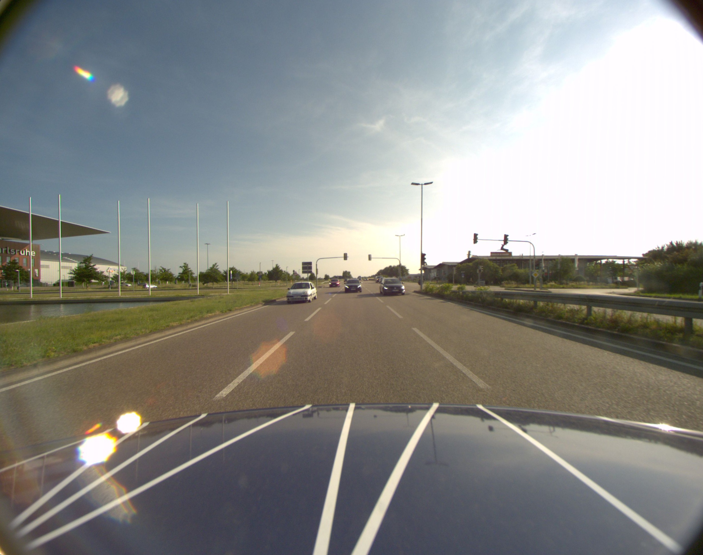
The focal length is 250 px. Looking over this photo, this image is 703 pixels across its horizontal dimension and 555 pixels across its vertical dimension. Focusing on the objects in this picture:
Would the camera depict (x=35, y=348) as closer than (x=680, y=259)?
Yes

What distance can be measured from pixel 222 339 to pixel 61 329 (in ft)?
28.8

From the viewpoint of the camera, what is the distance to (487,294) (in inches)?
458

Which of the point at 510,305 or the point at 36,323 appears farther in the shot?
the point at 36,323

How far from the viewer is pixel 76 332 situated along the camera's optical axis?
9635 mm

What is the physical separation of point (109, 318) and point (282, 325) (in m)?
10.5

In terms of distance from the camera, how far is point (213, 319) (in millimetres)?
10437

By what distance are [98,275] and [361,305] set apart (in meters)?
83.1

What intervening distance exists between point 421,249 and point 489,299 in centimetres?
1319

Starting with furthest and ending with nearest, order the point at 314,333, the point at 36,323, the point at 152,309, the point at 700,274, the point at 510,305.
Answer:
the point at 700,274 > the point at 152,309 > the point at 36,323 > the point at 510,305 > the point at 314,333

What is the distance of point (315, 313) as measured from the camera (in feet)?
39.5

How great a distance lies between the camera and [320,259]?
4637 centimetres

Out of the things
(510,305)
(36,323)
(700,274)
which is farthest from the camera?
(700,274)

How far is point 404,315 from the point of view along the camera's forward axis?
10.4 m

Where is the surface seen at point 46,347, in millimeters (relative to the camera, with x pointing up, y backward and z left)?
(-2128, -7860, 9755)

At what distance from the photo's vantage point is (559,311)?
7.89m

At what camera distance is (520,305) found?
9.98 m

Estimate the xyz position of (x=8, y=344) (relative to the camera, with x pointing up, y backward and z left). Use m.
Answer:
(-2.08, -7.96, 11.09)

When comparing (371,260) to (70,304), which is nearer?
(70,304)

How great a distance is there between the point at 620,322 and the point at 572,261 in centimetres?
7269

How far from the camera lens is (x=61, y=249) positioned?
28.6 metres

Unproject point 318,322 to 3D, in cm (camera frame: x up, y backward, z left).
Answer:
(-163, -965, 135)

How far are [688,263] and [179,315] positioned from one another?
43402mm
